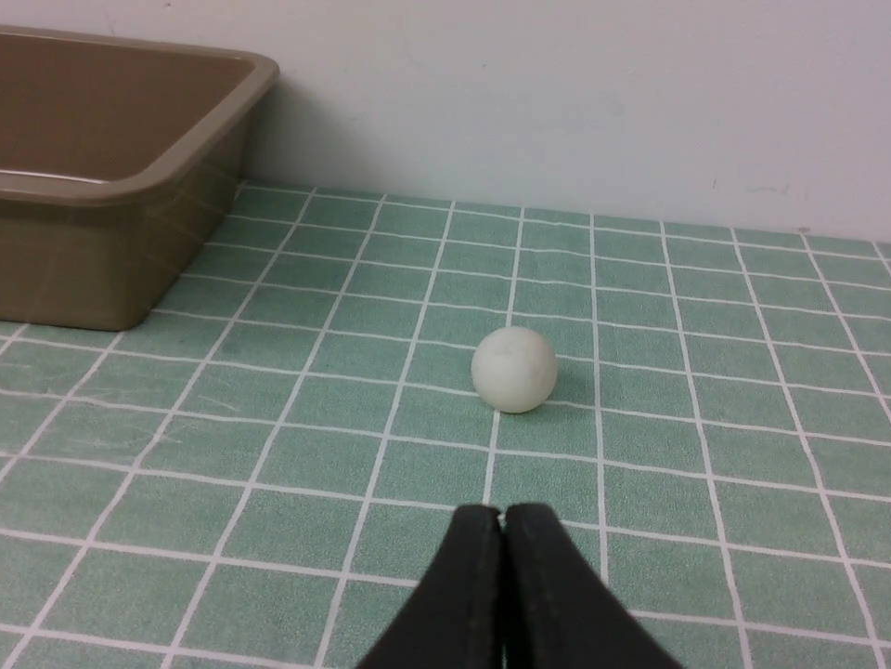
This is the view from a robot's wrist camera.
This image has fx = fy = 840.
[request] Give me the width of the white table tennis ball, please.
[reply] 4.0 cm
[request] distance from camera to the white table tennis ball?
[reply] 38.0 cm
